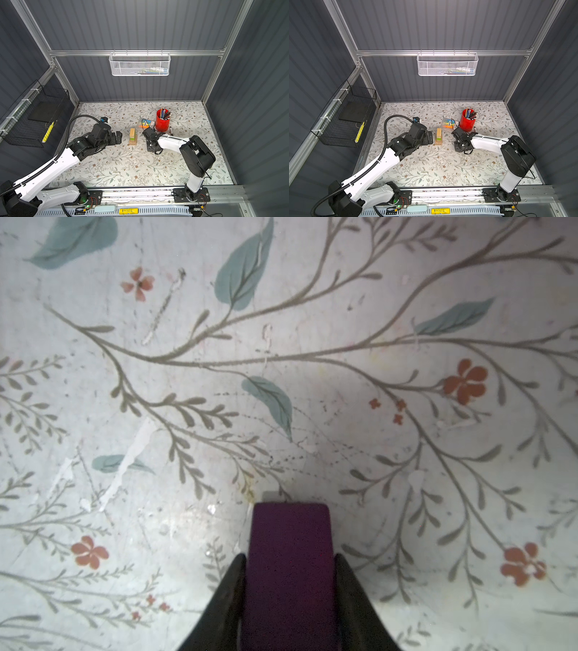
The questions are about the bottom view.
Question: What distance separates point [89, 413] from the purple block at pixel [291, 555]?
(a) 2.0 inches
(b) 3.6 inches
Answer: b

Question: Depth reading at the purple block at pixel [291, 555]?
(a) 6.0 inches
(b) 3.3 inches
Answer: b

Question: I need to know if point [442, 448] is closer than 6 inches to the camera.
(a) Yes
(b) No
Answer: a

